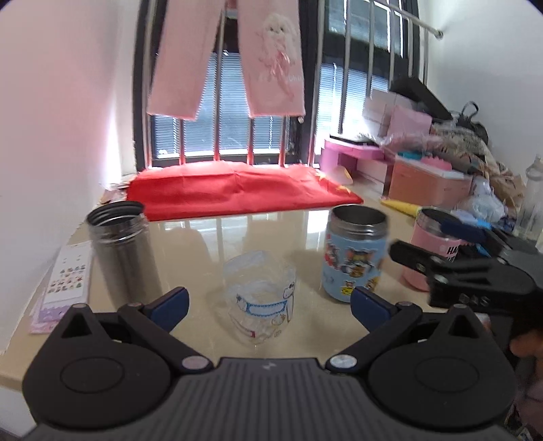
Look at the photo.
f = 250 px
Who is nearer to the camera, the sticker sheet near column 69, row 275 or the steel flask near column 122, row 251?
The steel flask is in front.
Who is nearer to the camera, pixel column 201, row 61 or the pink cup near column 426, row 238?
The pink cup near column 426, row 238 is in front.
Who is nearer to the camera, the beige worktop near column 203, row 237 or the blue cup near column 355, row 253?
The blue cup is in front.
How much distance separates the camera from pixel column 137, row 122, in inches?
Close to 33.0 inches.
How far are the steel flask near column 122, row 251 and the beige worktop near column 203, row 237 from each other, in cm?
Estimated: 27.8 centimetres.
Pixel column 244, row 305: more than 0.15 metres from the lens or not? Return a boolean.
true
